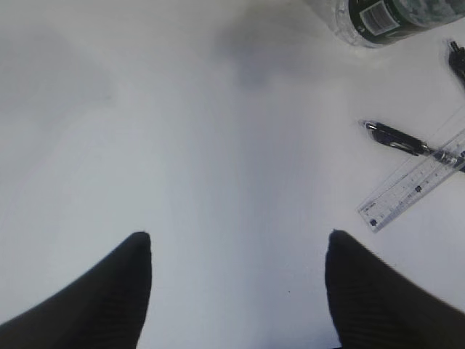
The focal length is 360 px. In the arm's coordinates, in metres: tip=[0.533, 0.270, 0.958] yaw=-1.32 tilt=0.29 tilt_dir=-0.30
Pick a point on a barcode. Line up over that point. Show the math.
Barcode: at (378, 21)
Where the gripper would land: (202, 174)
Gap right in the image ≈ 0.118 m
Gap up in the image ≈ 0.113 m
Image right, in the arm's axes = (cos(yaw), sin(yaw)) = (cos(-1.32), sin(-1.32)) = (0.248, -0.969)
Image up, in the arm's axes = (-sin(yaw), cos(yaw)) = (0.969, 0.248)
Move = gap right × image right + gap up × image up = 0.118 × (0.248, -0.969) + 0.113 × (0.969, 0.248) = (0.139, -0.086) m
New position = tip + move = (0.533, 0.270) + (0.139, -0.086) = (0.672, 0.184) m
Length of the move = √(0.139² + (-0.086)²) = 0.163 m
Lined up to begin with (within 0.02 m)? 0.163 ≥ 0.02, so no
